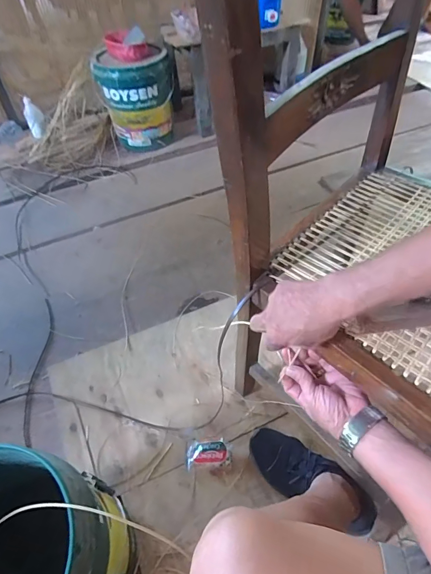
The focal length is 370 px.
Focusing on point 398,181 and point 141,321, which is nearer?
point 398,181

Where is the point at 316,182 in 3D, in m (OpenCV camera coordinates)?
(0.391, -0.398, 1.438)

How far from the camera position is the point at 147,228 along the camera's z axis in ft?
4.18

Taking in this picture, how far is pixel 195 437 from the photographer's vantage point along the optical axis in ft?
2.66

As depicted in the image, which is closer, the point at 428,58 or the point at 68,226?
the point at 68,226

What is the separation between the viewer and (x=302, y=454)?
728mm

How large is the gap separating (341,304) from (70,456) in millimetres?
710

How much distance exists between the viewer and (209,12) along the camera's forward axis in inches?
12.90

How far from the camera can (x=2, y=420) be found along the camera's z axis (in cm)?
88.2

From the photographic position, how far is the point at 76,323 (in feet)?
3.53

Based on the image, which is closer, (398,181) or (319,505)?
(319,505)

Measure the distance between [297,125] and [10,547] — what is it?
755mm

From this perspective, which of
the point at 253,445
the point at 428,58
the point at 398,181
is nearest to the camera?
the point at 398,181

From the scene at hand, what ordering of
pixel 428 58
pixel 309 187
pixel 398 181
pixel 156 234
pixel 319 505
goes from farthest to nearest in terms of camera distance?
pixel 428 58 → pixel 309 187 → pixel 156 234 → pixel 398 181 → pixel 319 505

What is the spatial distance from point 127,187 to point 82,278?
1.587 feet

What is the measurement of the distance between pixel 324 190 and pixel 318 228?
87.5 centimetres

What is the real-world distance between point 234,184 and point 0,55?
2.15 m

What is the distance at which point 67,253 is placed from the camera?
4.194ft

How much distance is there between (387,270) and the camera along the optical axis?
359mm

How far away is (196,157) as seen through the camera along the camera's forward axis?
62.80 inches

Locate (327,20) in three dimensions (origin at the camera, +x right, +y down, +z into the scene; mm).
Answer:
(623, -1467, 2138)

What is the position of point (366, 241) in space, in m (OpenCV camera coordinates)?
(0.245, -0.073, 0.594)

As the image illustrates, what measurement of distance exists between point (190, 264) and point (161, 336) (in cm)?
29.5
